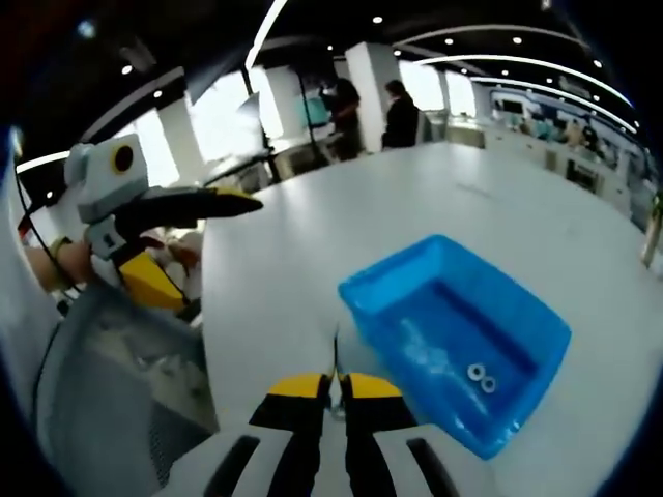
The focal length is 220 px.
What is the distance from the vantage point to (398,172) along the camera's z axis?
0.570m

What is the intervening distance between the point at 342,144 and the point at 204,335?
93.10 inches

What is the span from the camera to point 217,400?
0.529ft

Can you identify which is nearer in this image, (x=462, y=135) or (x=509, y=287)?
(x=509, y=287)

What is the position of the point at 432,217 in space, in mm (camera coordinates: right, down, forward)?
(167, -80, 343)

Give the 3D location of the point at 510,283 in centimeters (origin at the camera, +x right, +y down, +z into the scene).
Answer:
(14.6, 1.5, 13.9)

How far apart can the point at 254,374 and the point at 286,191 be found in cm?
54.0

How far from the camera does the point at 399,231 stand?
32.7 cm

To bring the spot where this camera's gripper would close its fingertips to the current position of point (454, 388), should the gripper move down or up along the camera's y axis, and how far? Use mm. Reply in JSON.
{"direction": "down", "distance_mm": 36}

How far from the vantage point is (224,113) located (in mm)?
2688

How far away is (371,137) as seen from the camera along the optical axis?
11.393 ft

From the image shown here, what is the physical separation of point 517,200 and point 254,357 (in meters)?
0.563

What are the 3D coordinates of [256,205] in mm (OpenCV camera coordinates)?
(-75, -57, 196)

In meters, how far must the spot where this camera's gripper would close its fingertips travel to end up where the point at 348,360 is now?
0.061

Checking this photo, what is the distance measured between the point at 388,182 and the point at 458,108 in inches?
229.16

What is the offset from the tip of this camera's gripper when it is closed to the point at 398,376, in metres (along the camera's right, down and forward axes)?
(0.046, 0.026, 0.027)

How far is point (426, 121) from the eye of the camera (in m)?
1.277

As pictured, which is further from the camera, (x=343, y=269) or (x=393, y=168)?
(x=393, y=168)

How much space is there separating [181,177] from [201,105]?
4.362ft

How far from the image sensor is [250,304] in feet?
0.861

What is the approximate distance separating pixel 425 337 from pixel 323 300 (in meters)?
0.118

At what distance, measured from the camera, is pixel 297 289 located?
26.9cm

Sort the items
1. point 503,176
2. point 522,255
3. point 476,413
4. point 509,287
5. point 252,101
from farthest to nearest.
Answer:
point 252,101
point 503,176
point 522,255
point 509,287
point 476,413

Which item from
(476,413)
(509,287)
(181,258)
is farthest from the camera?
(181,258)

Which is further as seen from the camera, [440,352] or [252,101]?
[252,101]

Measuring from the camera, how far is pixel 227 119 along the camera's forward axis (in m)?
2.778

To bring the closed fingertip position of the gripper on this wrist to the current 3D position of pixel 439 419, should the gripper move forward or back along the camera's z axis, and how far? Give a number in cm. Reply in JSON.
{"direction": "back", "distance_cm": 2.0}
